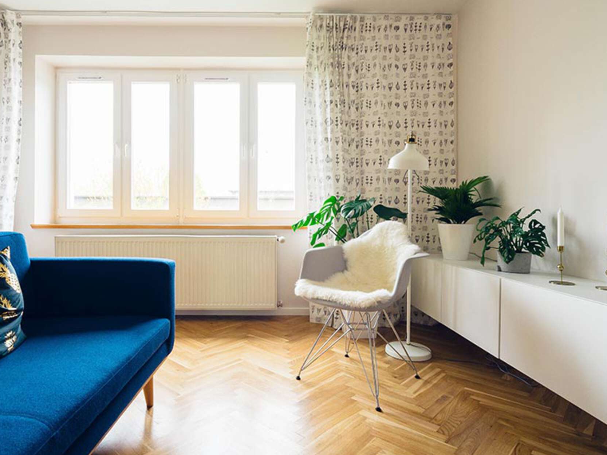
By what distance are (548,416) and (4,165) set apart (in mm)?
4014

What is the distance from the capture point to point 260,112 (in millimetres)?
3247

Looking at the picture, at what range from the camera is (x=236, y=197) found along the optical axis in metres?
3.25

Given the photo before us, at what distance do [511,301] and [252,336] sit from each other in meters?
1.75

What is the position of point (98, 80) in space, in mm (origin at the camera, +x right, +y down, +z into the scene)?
(-1903, -1362, 3238)

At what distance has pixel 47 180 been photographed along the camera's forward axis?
317cm

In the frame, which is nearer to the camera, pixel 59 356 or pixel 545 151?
pixel 59 356

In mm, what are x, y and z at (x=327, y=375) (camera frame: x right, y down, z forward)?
(142, 863, 2009)

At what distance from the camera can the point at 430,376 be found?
6.65ft

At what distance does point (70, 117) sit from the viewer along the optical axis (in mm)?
3254

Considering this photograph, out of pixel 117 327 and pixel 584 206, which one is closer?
pixel 117 327

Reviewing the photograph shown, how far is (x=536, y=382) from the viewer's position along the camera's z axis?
1986 mm

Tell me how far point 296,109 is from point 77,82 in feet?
6.78

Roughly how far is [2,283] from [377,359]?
78.0 inches

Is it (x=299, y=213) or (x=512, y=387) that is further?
(x=299, y=213)

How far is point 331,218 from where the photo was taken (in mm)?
2645

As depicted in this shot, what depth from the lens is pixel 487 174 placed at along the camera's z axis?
2.52 m

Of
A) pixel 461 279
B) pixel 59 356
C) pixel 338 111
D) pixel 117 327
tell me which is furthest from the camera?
pixel 338 111

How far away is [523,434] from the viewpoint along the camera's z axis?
1496mm

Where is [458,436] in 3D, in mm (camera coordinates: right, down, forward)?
(659, 889, 1466)

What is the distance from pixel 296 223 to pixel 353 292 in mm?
951

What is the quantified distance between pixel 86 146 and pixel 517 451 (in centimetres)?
380

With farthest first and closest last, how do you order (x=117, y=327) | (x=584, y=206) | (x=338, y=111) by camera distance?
(x=338, y=111) > (x=584, y=206) > (x=117, y=327)
